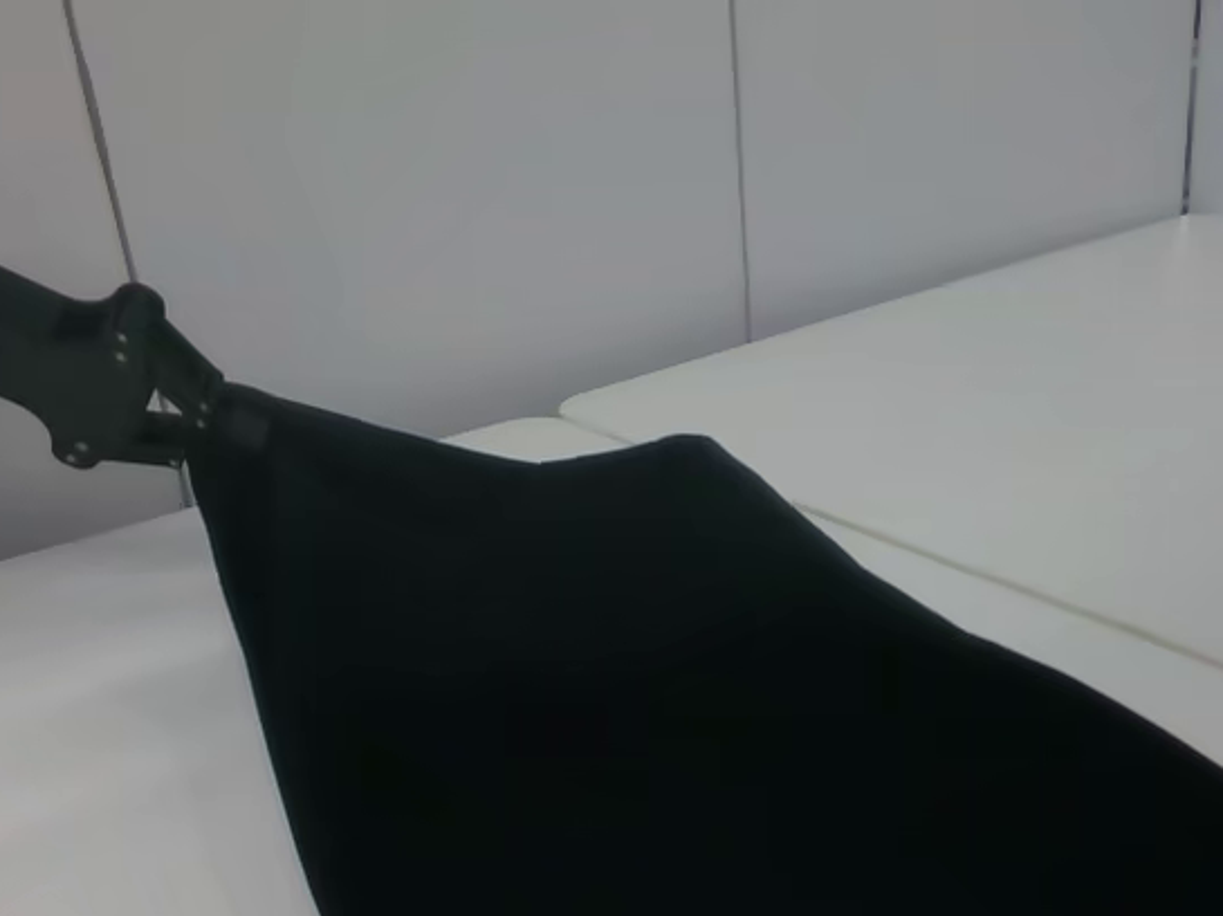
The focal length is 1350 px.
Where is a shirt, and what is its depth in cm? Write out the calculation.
Position in the image: (685, 744)
Edge pixels: (263, 730), (1161, 730)
Size in the image = 1161 - 263 = 898 px
Actual size ≈ 28.9 cm
Depth = focal length × actual size / size in the image = 1350 × 28.9 / 898 = 43.4 cm
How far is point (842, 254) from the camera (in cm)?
94.1
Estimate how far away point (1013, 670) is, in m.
0.450
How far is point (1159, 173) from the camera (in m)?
1.036
